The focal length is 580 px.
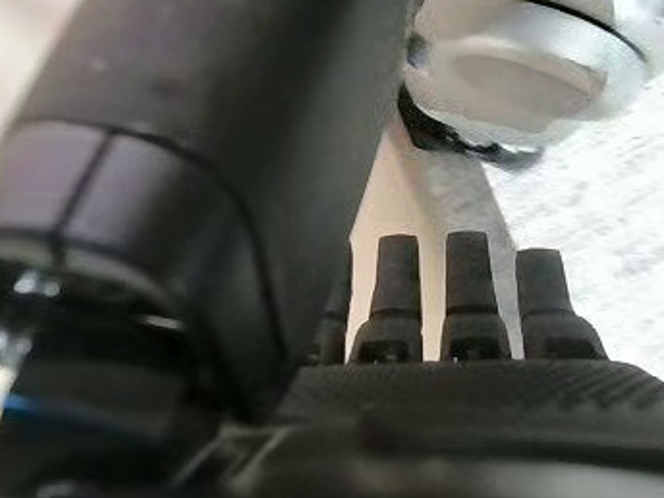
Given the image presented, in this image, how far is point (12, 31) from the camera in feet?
1.213

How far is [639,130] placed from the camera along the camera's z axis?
466mm

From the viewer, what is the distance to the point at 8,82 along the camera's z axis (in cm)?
36.1

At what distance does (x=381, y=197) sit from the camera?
0.336 meters
